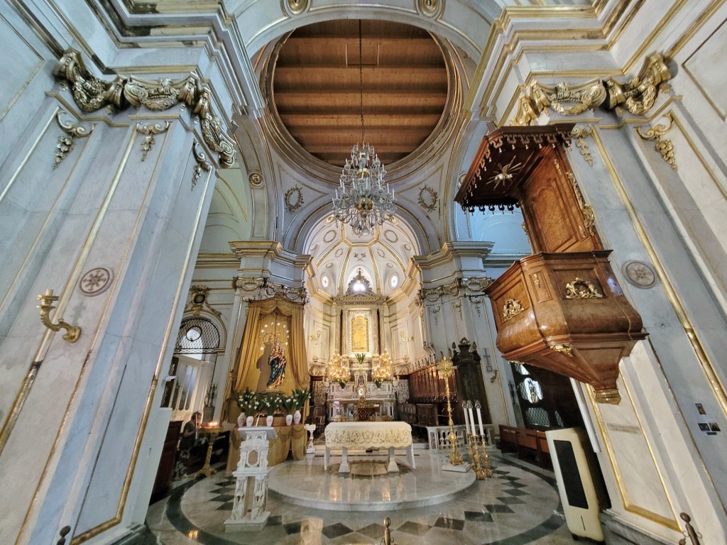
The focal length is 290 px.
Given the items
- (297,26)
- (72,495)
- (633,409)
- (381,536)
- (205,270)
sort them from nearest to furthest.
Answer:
(72,495), (633,409), (381,536), (297,26), (205,270)

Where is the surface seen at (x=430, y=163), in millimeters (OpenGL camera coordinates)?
(2400, 3898, -10250)

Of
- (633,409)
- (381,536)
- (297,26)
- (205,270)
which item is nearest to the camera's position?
(633,409)

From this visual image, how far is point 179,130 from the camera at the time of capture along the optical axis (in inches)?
114

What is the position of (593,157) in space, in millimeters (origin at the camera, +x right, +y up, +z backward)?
(2207, 1102, -2754)

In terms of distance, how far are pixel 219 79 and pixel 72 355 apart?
3.36 meters

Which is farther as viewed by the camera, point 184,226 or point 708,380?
point 184,226

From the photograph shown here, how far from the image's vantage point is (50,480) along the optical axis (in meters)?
1.64

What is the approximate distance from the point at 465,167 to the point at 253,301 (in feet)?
26.6

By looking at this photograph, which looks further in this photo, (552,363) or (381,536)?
(381,536)

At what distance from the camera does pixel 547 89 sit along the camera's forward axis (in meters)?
3.09

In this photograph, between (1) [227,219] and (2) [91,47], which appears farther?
(1) [227,219]

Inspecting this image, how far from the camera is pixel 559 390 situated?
126 inches

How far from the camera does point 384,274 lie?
1512 cm

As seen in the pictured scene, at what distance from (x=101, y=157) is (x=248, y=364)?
20.2 ft

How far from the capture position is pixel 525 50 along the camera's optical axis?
335 centimetres

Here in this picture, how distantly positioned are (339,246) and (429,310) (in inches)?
244

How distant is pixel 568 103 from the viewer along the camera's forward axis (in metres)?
3.01

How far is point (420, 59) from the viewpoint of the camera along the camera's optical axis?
819 centimetres

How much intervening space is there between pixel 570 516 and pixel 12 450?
427 cm

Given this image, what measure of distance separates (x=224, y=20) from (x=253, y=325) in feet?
22.1

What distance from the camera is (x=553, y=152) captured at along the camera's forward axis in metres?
2.91

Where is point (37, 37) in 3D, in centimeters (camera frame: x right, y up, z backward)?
(-286, 206, -251)
